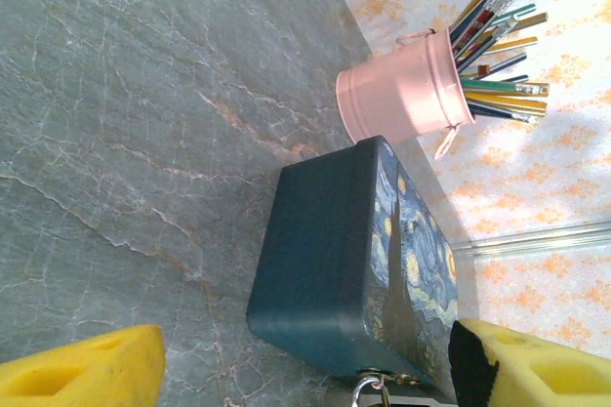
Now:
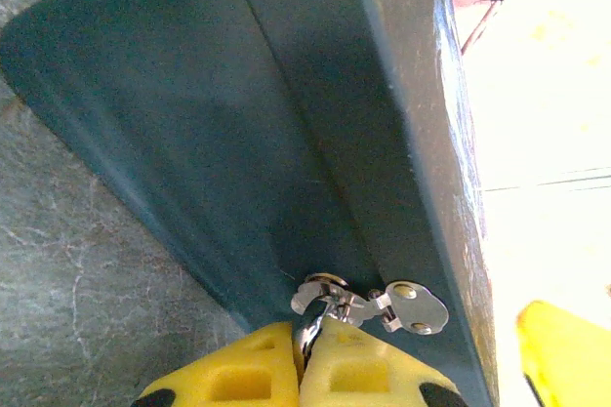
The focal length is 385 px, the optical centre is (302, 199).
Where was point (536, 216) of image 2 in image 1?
[545, 266]
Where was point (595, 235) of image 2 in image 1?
[599, 282]
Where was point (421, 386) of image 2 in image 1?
on the gripper
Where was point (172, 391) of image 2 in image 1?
on the gripper
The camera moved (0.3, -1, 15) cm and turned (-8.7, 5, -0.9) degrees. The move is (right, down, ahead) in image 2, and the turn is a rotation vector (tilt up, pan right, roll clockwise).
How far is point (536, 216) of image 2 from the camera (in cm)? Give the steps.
Same point in image 1: (545, 266)
Lens distortion: small
Corrected for the turn = (545, 266) rotated by (8.7, -5, 0.9) degrees = (497, 208)
Disparity in x = 497 - 536 = -39 px
Pixels from centre = 497 - 302 = 195 px
Depth = (focal length * move right - pixels from centre * move ahead) / disparity = (385 * 0.3 - 195 * 15) / (-39) = (115.5 - 2925) / (-39) = -2809.5 / (-39) = 72.0 cm
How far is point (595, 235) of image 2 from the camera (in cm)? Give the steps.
Same point in image 1: (599, 282)
Lens distortion: small
Corrected for the turn = (599, 282) rotated by (8.7, -5, 0.9) degrees = (543, 223)
Disparity in x = 543 - 595 = -52 px
Pixels from centre = 543 - 302 = 241 px
Depth = (focal length * move right - pixels from centre * move ahead) / disparity = (385 * 0.3 - 241 * 15) / (-52) = (115.5 - 3615) / (-52) = -3499.5 / (-52) = 67.3 cm
